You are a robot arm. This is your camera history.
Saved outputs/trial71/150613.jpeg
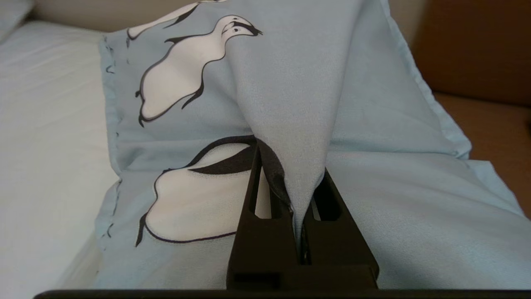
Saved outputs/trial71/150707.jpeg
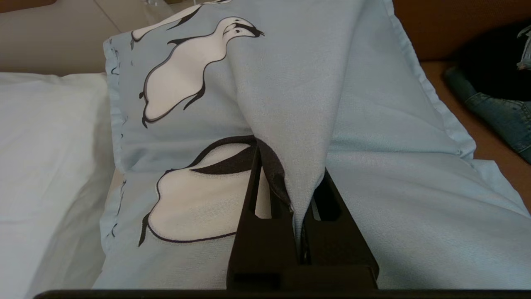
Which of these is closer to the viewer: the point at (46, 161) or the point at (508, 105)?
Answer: The point at (508, 105).
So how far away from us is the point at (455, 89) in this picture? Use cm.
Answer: Approximately 60.3 cm.
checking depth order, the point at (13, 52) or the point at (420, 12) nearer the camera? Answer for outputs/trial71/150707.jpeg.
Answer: The point at (420, 12).
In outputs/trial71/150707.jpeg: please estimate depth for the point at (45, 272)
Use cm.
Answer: Approximately 52.5 cm.
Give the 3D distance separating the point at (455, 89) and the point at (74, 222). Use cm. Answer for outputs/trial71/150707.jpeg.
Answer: Approximately 89.3 cm.
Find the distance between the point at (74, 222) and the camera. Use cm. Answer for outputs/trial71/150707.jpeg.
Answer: Approximately 57.5 cm.
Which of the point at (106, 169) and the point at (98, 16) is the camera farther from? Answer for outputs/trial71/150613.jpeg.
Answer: The point at (98, 16).
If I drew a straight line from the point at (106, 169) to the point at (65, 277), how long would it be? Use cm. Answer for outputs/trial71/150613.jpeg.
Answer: Approximately 24.0 cm.
